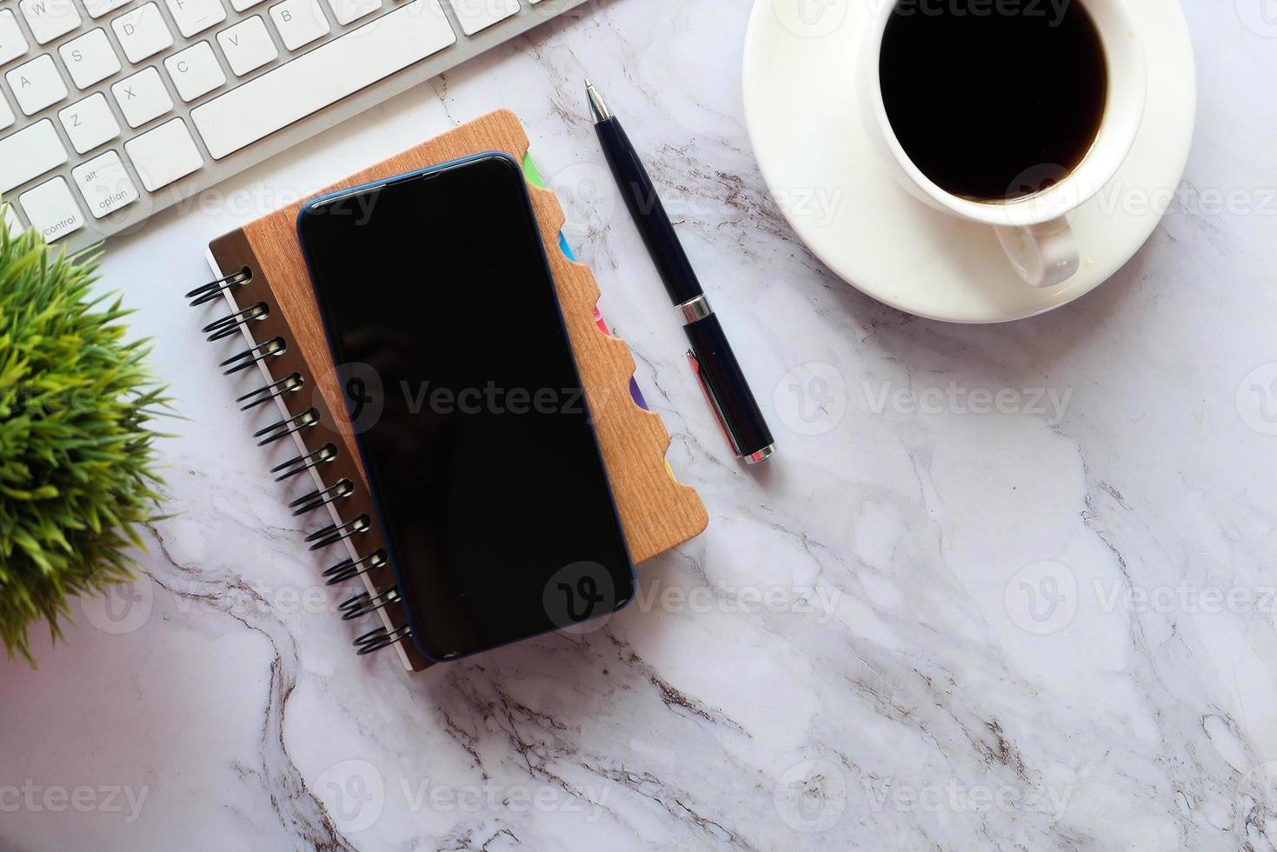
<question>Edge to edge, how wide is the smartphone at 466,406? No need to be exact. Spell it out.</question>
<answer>seven centimetres</answer>
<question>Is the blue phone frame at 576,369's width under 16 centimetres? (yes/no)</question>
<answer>yes</answer>
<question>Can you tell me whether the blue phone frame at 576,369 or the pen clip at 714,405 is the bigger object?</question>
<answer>the blue phone frame</answer>
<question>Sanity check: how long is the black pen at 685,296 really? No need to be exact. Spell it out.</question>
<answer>fourteen centimetres</answer>
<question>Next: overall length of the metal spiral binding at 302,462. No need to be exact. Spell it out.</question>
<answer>thirteen centimetres</answer>
